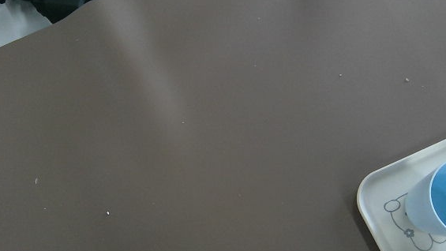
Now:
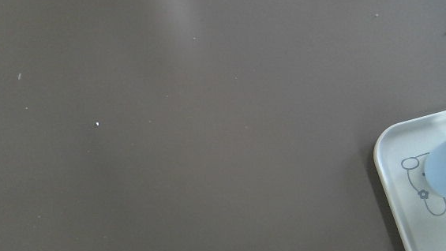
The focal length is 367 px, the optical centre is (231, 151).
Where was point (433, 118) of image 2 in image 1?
[406, 161]
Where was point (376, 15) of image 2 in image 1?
[340, 75]
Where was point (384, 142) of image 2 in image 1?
[364, 190]
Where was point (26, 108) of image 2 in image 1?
[45, 208]
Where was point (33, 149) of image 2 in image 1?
[55, 244]
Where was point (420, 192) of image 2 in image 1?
[406, 232]
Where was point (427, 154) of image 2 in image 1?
[406, 194]
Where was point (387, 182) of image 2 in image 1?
[373, 227]
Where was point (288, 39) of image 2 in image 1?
[264, 110]
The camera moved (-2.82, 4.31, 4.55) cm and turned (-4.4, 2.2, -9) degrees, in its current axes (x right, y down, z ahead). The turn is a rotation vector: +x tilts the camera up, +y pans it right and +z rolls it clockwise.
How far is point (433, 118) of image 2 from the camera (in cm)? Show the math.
In image 1: (406, 161)
Lens distortion: small
Corrected for the turn = (406, 161) rotated by (4.4, -2.2, 9) degrees = (387, 159)
Parallax in x = 387 − 433 = -46 px
Pixels from centre = 387 − 231 = 156 px
Depth = (focal length × move right − pixels from centre × move ahead) ÷ parallax = (367 × (-2.82) − 156 × 4.55) ÷ (-46) = (-1034.94 − 709.8) ÷ (-46) = -1744.74 ÷ (-46) = 37.9 cm
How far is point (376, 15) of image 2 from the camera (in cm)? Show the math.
In image 1: (340, 75)
Lens distortion: small
Corrected for the turn = (340, 75) rotated by (4.4, -2.2, 9) degrees = (339, 63)
Parallax in y = 63 − 15 = 48 px
Pixels from centre = 63 − 151 = -88 px
Depth = (focal length × move down − pixels from centre × move ahead) ÷ parallax = (367 × 4.31 − (-88) × 4.55) ÷ 48 = (1581.77 − (-400.4)) ÷ 48 = 1982.17 ÷ 48 = 41.3 cm
